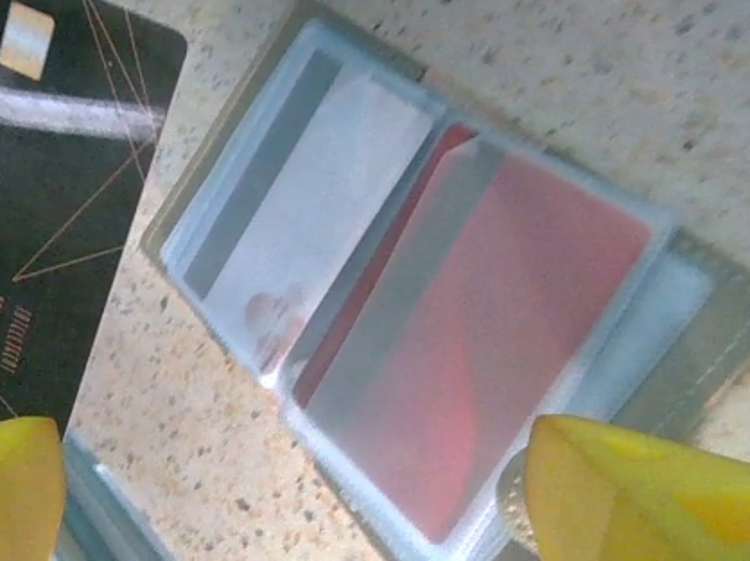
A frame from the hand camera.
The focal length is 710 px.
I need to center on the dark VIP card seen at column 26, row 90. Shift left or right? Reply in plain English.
From the hand's current position, the dark VIP card is to the left.
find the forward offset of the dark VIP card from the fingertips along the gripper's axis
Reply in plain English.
Moving straight along its axis, the tool tip reaches the level of the dark VIP card after 5 centimeters.
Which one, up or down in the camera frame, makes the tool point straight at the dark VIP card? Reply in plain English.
In the camera picture, the vertical way to aim at the dark VIP card is up.
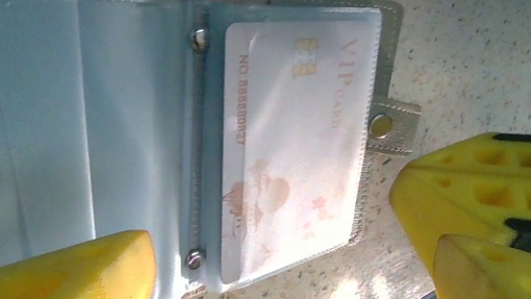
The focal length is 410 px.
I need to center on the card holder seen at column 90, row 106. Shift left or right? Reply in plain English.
From the hand's current position, the card holder seen at column 90, row 106 is to the left.
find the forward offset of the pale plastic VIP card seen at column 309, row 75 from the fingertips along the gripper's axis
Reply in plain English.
Moving straight along its axis, the tool tip reaches the level of the pale plastic VIP card seen at column 309, row 75 after 5 centimeters.
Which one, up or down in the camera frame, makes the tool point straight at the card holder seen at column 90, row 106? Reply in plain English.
In the camera picture, the vertical way to aim at the card holder seen at column 90, row 106 is up.
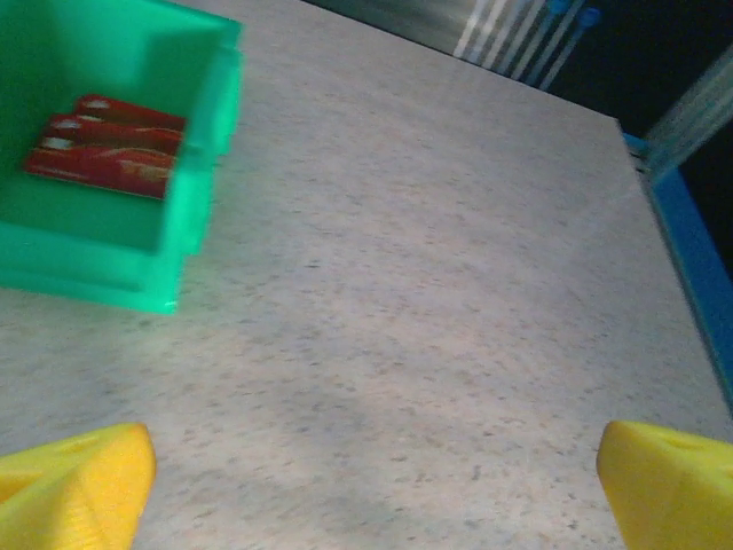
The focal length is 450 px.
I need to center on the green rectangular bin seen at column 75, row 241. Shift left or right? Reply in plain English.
From the hand's current position, the green rectangular bin is to the left.
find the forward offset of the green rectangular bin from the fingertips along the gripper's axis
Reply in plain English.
Moving straight along its axis, the tool tip reaches the level of the green rectangular bin after 11 centimeters.
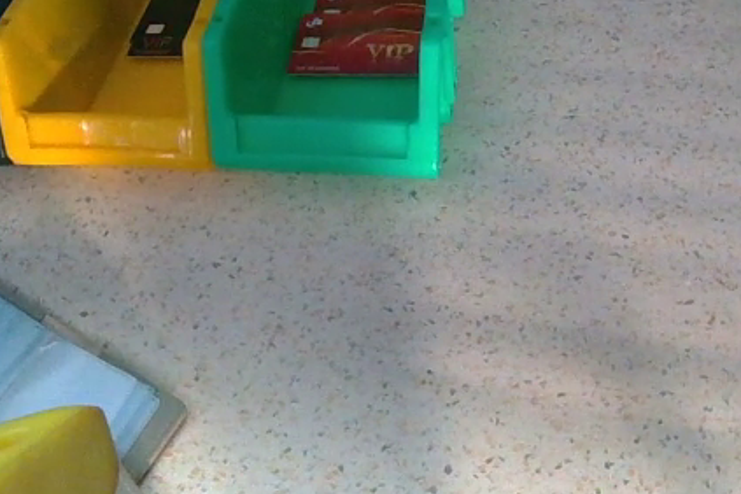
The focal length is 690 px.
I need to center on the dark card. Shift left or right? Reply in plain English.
From the hand's current position, the dark card is to the left.
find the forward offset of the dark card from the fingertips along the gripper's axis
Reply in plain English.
Moving straight along its axis, the tool tip reaches the level of the dark card after 39 centimeters.
